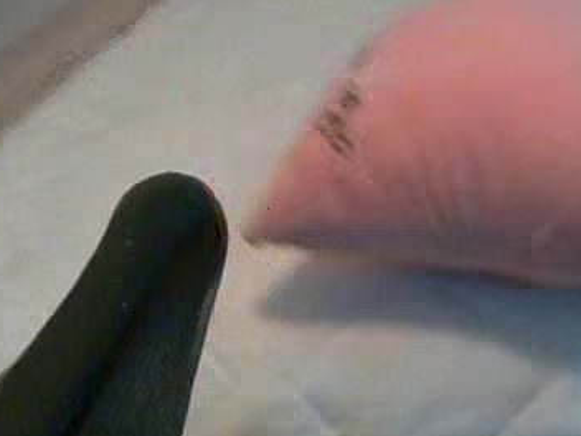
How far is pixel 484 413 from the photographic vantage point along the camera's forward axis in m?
0.376

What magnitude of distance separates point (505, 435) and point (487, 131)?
17.1cm

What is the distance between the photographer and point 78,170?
0.654 metres

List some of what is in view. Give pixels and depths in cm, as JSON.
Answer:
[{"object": "pillow", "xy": [507, 134], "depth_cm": 34.0}]

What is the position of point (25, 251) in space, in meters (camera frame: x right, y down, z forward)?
(-0.196, 0.025, 0.535)

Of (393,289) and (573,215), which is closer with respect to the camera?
(573,215)

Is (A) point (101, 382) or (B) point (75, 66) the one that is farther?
(B) point (75, 66)

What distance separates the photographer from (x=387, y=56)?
42.1cm

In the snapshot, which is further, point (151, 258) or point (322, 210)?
point (322, 210)

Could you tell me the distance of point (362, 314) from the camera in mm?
419

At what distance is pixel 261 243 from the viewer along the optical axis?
0.395 metres

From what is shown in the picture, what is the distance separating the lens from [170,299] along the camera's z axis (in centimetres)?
8.1

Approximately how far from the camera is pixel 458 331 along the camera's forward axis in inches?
15.73

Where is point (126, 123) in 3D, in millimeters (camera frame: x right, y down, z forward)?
(-173, -101, 750)

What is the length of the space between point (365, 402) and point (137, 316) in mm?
333

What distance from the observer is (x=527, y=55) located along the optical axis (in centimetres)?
37.6

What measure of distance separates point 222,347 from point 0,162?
38.8 centimetres

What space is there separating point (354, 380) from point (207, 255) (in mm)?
315
